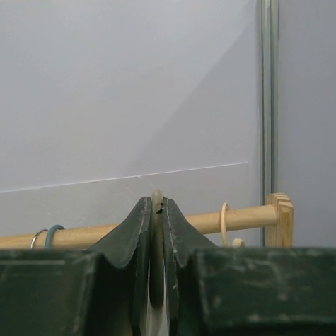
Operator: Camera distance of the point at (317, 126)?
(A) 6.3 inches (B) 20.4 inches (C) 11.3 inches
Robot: B
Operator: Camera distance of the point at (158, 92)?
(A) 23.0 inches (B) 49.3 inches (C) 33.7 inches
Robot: A
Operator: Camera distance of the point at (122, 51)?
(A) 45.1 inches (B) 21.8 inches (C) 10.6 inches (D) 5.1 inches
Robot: B
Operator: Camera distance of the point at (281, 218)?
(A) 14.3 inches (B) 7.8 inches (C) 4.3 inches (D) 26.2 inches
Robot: A
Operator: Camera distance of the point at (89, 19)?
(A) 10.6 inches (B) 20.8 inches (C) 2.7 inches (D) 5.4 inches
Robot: B
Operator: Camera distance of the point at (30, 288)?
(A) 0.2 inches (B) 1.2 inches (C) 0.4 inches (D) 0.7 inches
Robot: B
